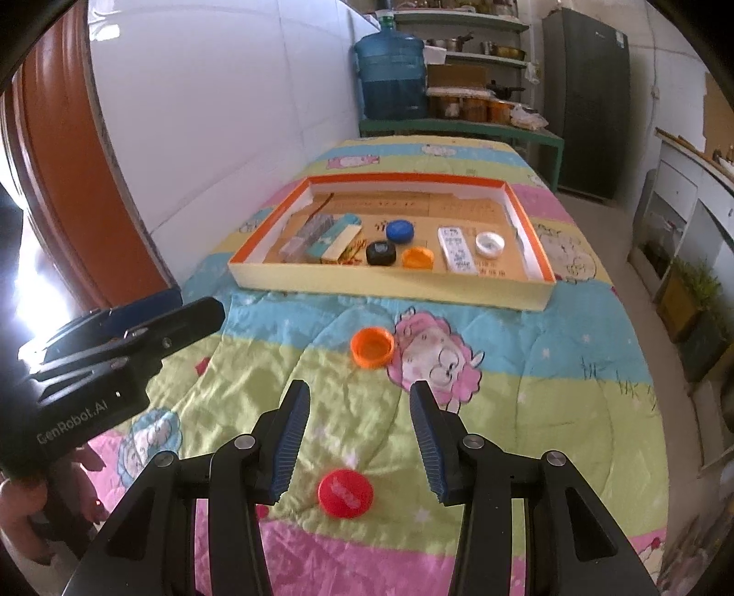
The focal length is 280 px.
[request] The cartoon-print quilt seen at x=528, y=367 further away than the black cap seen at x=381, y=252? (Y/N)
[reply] N
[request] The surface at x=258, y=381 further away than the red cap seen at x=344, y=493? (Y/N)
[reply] Y
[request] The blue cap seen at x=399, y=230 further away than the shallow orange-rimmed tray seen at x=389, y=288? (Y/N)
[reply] Y
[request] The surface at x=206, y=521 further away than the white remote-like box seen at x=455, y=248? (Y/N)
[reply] N
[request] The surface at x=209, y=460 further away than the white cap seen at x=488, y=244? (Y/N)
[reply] N
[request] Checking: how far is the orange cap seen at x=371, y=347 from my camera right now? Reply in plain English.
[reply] Relative to the camera, the orange cap seen at x=371, y=347 sits at a depth of 20.5 centimeters.
